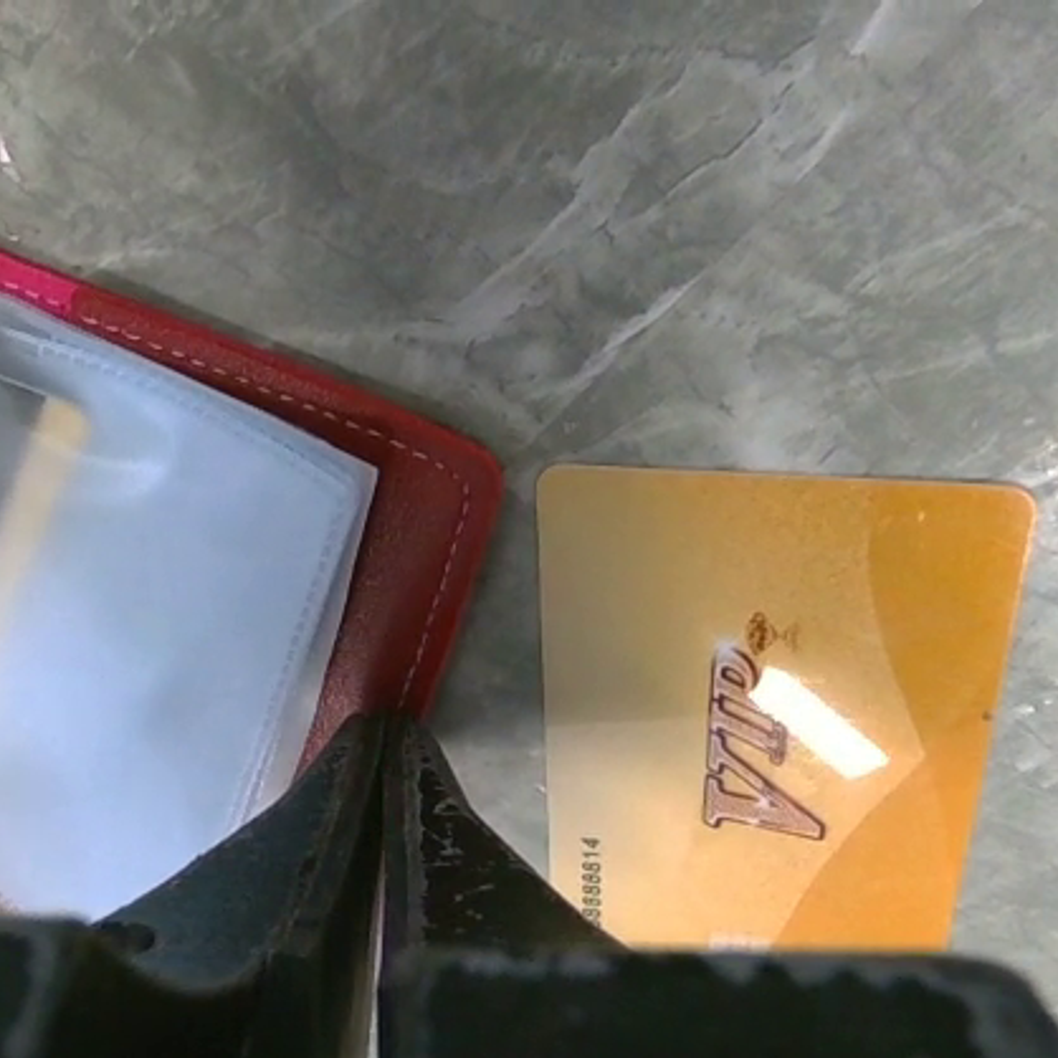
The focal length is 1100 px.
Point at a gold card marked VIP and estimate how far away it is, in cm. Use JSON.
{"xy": [780, 709], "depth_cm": 13.5}
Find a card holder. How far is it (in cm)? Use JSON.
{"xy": [439, 545], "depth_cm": 13.6}
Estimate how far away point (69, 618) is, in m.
0.156
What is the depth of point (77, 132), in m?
0.127
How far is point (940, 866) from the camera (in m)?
0.140
